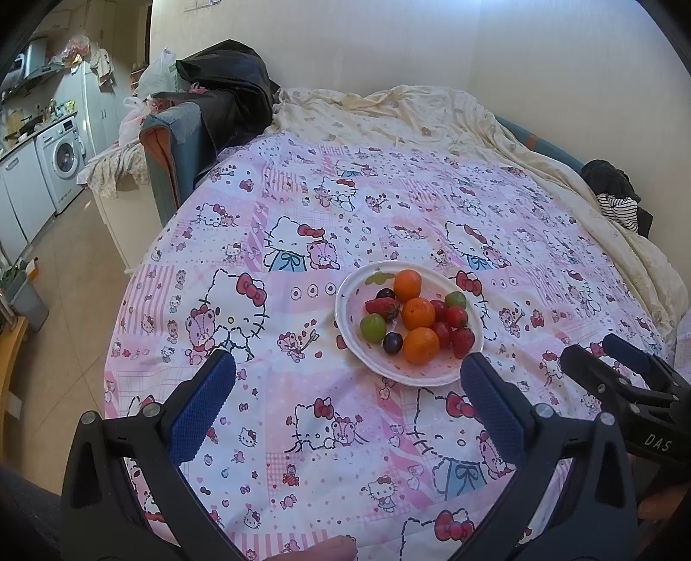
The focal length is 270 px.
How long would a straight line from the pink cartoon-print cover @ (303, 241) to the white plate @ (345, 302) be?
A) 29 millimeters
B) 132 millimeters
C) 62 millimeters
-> B)
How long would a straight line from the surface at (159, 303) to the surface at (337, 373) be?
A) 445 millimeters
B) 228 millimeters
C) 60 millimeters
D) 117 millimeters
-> B)
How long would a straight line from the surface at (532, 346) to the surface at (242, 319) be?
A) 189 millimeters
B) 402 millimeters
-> B)
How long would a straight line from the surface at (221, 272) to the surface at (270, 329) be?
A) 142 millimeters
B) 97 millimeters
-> B)
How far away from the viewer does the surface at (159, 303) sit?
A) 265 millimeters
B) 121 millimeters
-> A)
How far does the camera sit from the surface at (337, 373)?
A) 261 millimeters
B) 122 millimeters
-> A)
